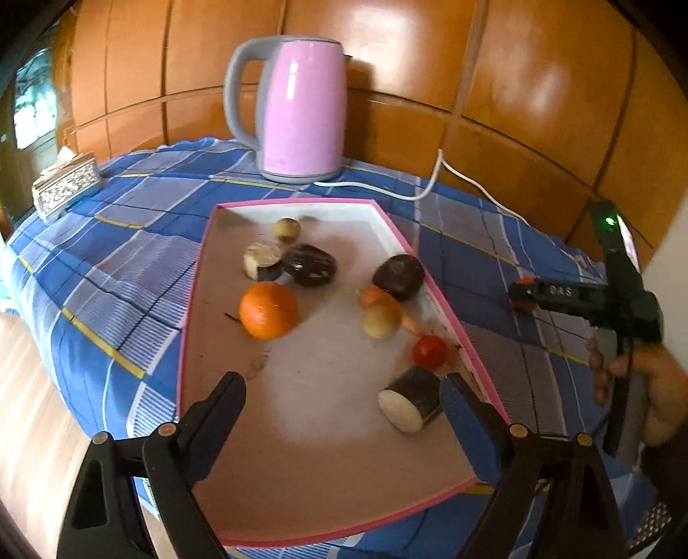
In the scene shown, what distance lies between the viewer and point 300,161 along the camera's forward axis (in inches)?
13.91

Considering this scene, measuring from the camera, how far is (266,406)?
150mm

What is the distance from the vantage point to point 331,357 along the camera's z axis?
18.3 centimetres

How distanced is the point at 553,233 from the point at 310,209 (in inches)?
22.97

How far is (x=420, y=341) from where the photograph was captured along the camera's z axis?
0.592ft

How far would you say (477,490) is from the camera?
0.124 meters

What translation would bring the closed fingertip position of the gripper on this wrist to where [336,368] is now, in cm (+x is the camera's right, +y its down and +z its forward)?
(-0.4, 1.2, 4.6)

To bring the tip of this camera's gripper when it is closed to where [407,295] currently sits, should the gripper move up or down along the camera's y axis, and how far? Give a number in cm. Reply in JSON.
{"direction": "up", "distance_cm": 3.8}

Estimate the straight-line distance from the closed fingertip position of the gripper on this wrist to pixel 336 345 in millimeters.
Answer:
59

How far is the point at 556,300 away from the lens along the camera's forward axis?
0.157 m

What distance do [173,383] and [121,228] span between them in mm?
280

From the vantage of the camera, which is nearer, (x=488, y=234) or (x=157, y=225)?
(x=157, y=225)

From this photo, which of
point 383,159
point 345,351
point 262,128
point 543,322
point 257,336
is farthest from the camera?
point 383,159

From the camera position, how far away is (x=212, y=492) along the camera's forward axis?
10.6 centimetres

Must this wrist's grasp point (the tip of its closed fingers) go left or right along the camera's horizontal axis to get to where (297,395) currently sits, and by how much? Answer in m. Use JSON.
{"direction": "left", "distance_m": 0.028}

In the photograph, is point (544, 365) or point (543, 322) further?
point (543, 322)

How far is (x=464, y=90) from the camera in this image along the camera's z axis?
0.350 meters

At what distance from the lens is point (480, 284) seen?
279 mm

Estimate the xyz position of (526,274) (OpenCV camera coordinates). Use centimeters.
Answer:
(27.6, -3.7, 32.3)

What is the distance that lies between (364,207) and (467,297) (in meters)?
0.157

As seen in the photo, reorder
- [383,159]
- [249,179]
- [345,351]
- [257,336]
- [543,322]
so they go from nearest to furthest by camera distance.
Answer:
1. [257,336]
2. [345,351]
3. [543,322]
4. [249,179]
5. [383,159]

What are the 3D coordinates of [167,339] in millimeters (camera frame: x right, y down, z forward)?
(-133, 30, 169)

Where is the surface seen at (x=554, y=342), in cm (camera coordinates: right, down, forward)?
(25.2, 5.1, 23.6)

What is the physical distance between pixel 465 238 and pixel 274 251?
0.904 feet

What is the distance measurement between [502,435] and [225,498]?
0.460ft

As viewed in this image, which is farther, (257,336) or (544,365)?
(544,365)

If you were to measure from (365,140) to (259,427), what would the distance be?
0.541m
